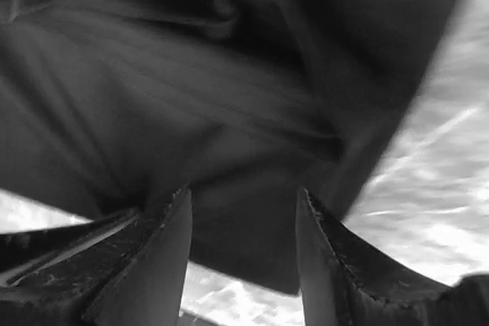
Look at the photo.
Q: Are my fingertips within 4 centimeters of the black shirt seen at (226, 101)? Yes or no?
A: no
